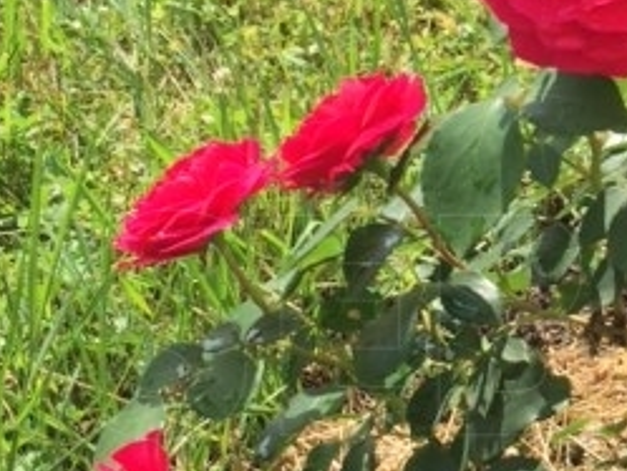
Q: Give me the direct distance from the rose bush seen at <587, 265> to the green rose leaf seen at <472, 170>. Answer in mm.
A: roughly 65 mm
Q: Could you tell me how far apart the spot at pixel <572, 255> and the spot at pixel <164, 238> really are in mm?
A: 137 mm or so.
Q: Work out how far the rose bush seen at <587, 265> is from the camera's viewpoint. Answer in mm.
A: Approximately 804 mm.
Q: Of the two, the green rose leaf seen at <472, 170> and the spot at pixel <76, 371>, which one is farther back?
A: Looks like the spot at pixel <76, 371>.
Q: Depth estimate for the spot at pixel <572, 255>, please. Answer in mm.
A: Around 814 mm.
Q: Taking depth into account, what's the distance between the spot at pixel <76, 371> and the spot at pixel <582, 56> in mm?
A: roughly 420 mm
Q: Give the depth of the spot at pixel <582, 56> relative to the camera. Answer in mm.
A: 715 mm.
